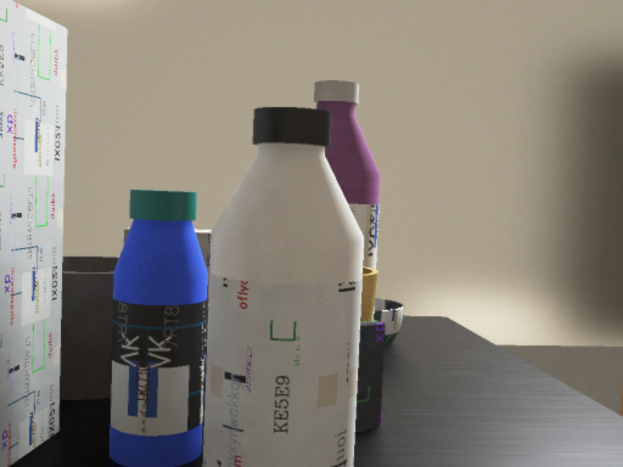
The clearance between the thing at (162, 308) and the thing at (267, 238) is 27 mm.
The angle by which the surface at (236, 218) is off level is 62 deg.
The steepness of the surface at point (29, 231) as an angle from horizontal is 90 deg.
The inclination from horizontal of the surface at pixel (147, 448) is 90 deg.
